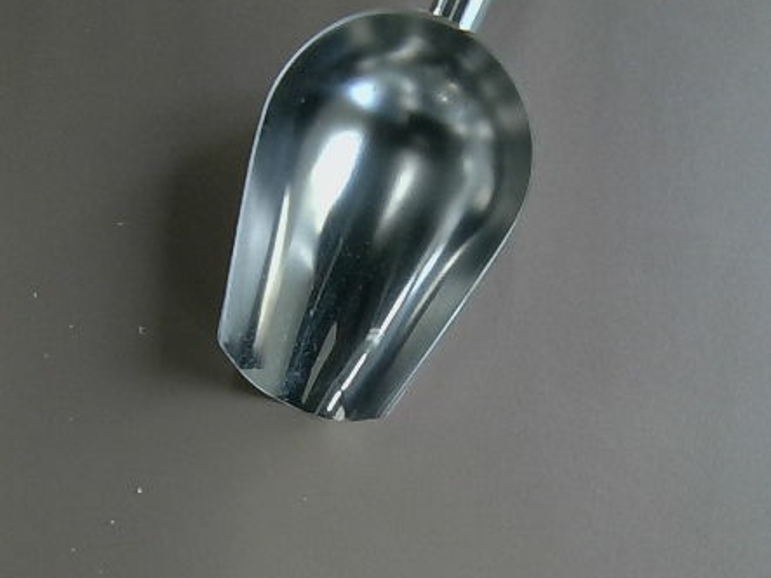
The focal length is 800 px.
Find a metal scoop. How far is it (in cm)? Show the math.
Position in the image: (387, 178)
Edge pixels: (334, 419), (424, 12)
Size in the image = √((424 - 334)² + (419 - 12)²) = 417 px
Real size ≈ 14.8 cm
Depth = focal length × real size / size in the image = 800 × 14.8 / 417 = 28.4 cm
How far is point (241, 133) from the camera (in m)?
0.324
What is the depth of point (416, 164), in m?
0.304
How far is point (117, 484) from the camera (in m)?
0.321
